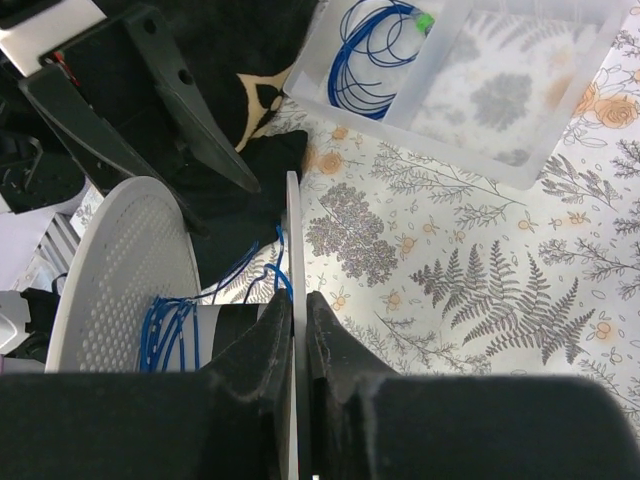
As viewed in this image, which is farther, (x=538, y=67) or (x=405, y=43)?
(x=405, y=43)

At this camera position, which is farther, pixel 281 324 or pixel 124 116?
pixel 124 116

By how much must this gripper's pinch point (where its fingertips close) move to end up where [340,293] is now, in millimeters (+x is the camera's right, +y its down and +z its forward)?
(29, 39, 328)

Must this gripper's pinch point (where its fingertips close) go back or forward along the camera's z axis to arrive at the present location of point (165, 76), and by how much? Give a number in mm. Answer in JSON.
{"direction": "forward", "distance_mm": 104}

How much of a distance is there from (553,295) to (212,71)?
16.43 inches

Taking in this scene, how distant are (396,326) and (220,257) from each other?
0.788 ft

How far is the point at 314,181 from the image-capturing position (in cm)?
52.9

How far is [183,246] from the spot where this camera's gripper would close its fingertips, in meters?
0.086

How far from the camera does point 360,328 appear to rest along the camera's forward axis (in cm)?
45.6

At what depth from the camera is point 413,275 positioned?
0.443 metres

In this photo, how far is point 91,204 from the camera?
75.3cm

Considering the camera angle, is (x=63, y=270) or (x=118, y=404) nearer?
(x=118, y=404)

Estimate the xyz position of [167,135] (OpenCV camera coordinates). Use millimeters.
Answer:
(-104, -71, 292)

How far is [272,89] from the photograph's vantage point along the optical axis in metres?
0.544

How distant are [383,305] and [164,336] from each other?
311 millimetres

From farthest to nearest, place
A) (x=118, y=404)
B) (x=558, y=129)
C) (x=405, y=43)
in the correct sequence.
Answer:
1. (x=405, y=43)
2. (x=558, y=129)
3. (x=118, y=404)

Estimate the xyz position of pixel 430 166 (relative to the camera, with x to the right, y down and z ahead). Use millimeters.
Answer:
(116, -77, 460)

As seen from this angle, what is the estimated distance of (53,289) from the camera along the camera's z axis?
29.21 inches

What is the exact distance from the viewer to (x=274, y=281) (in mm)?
523

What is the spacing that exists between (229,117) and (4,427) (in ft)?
1.744

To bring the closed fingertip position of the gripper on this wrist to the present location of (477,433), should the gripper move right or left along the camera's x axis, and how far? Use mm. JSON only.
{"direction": "right", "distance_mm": 18}

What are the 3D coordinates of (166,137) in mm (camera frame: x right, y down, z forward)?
(-105, -70, 292)

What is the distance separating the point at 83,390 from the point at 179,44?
1.668 ft

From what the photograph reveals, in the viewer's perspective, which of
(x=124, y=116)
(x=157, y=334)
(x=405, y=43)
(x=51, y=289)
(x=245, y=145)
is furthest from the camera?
(x=51, y=289)

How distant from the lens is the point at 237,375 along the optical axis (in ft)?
0.247

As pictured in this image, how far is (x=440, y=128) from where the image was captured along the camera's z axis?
0.463 meters

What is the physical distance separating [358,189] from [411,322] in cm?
16.0
